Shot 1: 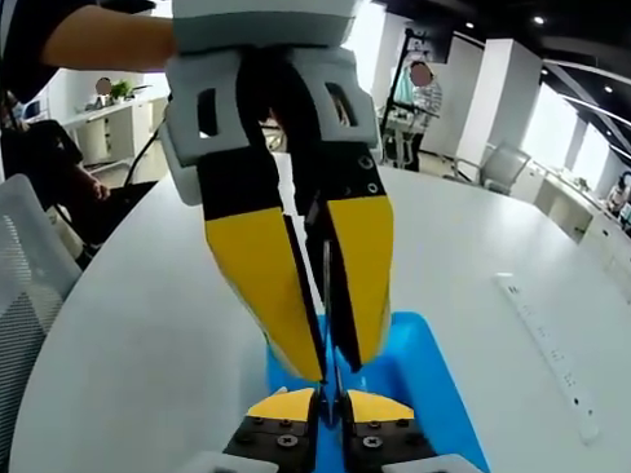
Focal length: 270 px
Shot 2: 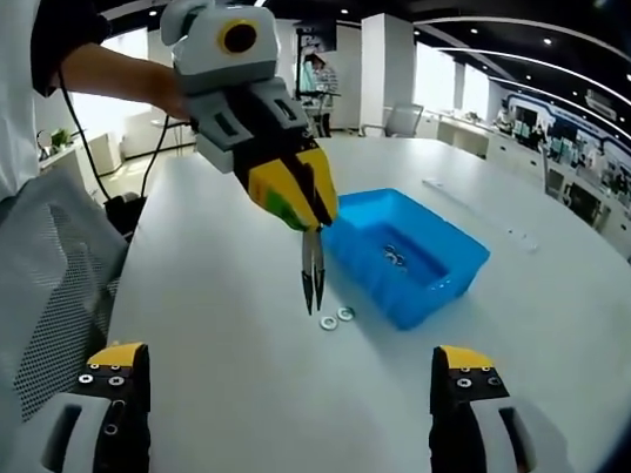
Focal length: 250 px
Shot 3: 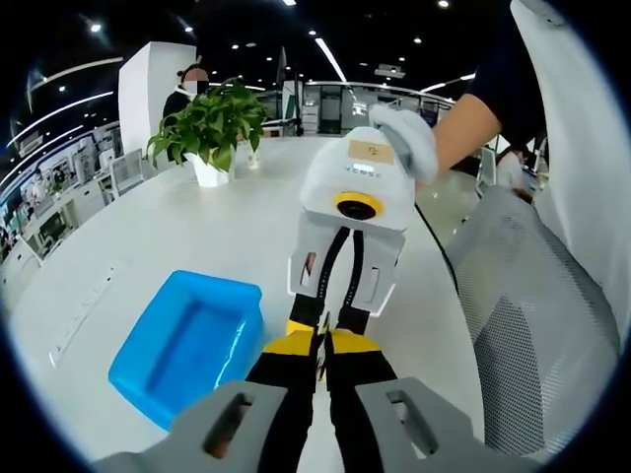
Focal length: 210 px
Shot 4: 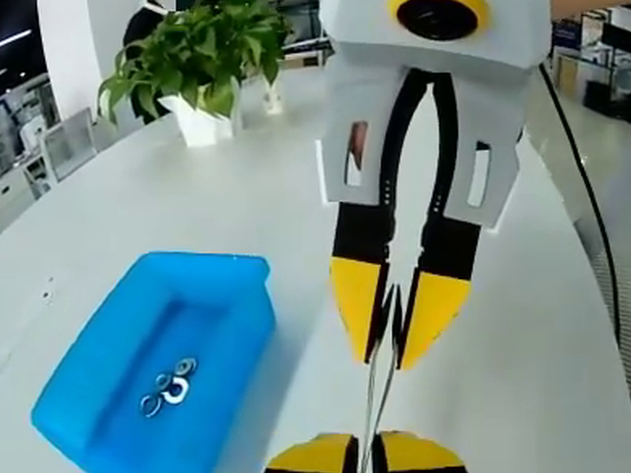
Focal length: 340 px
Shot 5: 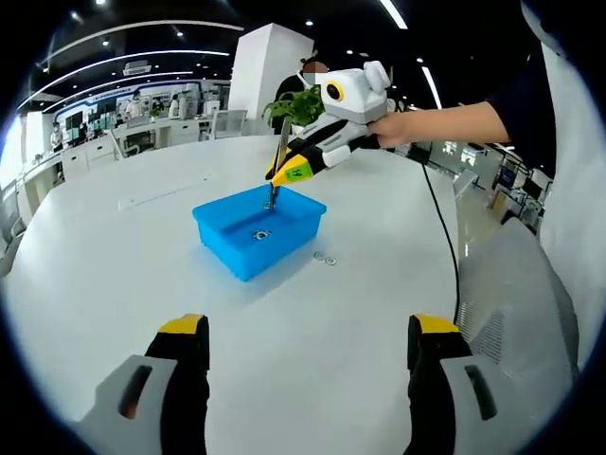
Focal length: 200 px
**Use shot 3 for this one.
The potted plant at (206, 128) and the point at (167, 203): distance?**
25.3 cm

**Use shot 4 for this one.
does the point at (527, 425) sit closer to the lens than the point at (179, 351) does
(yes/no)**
yes

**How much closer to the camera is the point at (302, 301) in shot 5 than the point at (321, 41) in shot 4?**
152.0 cm

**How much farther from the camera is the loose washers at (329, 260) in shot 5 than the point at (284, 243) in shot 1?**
21.4 cm

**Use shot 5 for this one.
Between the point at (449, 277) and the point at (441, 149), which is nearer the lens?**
the point at (449, 277)

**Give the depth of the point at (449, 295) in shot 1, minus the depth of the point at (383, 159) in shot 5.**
-83.5 cm

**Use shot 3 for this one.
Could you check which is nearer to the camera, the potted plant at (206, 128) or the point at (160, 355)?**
the point at (160, 355)

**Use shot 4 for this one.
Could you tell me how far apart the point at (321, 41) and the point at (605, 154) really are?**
282.6 cm

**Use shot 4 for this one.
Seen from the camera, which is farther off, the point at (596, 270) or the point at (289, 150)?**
the point at (289, 150)

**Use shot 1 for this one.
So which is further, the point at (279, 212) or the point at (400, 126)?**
the point at (400, 126)

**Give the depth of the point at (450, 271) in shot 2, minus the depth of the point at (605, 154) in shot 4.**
-210.2 cm

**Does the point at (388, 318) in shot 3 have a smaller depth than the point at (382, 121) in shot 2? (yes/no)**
yes

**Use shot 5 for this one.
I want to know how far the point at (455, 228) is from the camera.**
46.3 cm

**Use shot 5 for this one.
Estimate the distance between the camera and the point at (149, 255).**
21.7 cm

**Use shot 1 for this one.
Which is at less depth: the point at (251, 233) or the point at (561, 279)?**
the point at (251, 233)

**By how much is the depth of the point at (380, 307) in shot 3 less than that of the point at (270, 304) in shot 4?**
8.6 cm

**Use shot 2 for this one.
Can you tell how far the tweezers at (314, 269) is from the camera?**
16.0 cm

